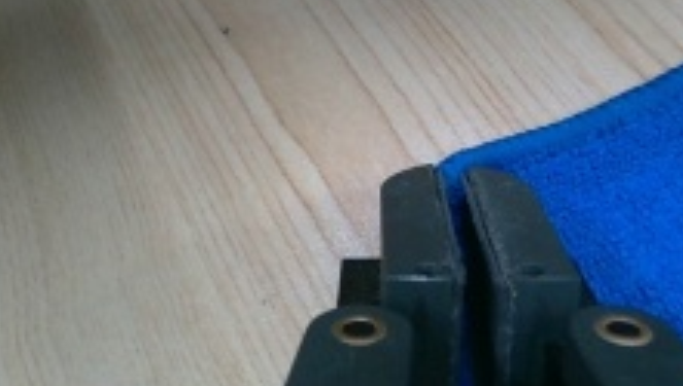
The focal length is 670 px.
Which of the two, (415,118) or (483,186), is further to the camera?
(415,118)

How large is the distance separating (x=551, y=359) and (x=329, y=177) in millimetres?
69

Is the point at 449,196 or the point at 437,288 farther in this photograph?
the point at 449,196

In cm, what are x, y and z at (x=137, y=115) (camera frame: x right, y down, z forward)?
(-4.3, -1.7, 14.7)

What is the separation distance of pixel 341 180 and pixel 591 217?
0.167ft

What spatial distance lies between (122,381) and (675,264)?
0.305 ft

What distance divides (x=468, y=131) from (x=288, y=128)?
0.04m

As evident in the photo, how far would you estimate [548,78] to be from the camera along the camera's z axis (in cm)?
13.6

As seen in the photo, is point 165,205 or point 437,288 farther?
point 165,205

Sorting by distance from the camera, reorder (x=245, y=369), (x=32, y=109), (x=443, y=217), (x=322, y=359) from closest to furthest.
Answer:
(x=322, y=359), (x=443, y=217), (x=245, y=369), (x=32, y=109)

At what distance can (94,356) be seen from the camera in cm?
12.4

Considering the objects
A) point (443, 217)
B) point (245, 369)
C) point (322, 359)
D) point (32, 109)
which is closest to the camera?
point (322, 359)

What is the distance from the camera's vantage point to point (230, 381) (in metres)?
0.12

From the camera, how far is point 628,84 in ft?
0.43

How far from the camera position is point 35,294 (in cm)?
13.1

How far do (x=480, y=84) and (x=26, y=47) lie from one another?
0.345 feet

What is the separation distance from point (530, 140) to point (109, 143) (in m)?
0.09

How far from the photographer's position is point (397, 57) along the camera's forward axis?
0.14 meters

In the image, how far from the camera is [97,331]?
12.6cm

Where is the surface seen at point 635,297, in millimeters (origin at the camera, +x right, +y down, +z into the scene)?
(41, 15, 91)

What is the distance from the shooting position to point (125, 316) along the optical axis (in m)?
0.13

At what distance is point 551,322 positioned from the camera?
0.07 m

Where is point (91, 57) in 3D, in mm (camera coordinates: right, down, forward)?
(-57, -31, 157)
